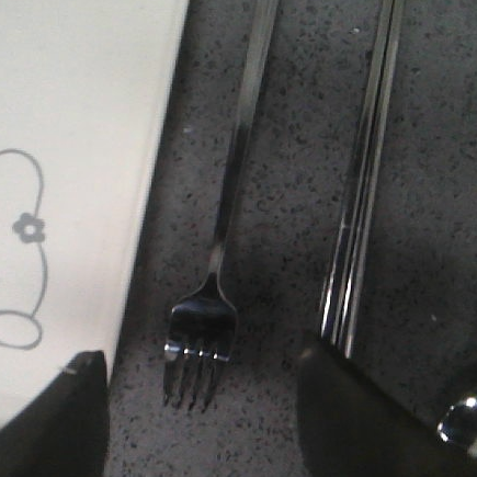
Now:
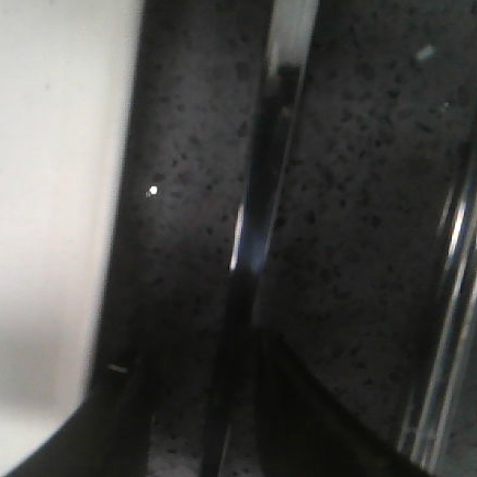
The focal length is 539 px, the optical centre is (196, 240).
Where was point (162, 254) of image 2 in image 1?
[195, 110]
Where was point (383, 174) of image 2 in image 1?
[323, 68]
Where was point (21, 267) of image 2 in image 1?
[113, 111]
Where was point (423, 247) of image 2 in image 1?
[349, 113]
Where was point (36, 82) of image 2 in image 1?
[132, 6]
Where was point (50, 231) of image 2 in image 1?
[132, 90]
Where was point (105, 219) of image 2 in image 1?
[164, 83]
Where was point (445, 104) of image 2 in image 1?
[356, 29]
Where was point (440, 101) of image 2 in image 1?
[353, 27]
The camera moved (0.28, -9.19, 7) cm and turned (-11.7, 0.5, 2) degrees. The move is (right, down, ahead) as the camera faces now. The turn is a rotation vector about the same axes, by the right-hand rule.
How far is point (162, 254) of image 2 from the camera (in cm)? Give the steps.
Same point in image 1: (195, 110)
Lens distortion: small
Without the rotation = (195, 110) rotated by (11.7, -0.5, -2) degrees = (183, -14)
Parallax in y = -14 - 254 = -268 px
Pixels from centre = -14 - 240 = -254 px
Depth = (focal length * move down - pixels from centre * move ahead) / parallax = (539 * (-9.19) - (-254) * 7) / (-268) = (-4953.41 - (-1778)) / (-268) = -3175.41 / (-268) = 11.8 cm
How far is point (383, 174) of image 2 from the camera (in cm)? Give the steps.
Same point in image 1: (323, 68)
Lens distortion: small
Without the rotation = (323, 68) rotated by (11.7, -0.5, -2) degrees = (321, -68)
Parallax in y = -68 - 174 = -242 px
Pixels from centre = -68 - 240 = -308 px
Depth = (focal length * move down - pixels from centre * move ahead) / parallax = (539 * (-9.19) - (-308) * 7) / (-242) = (-4953.41 - (-2156)) / (-242) = -2797.41 / (-242) = 11.6 cm
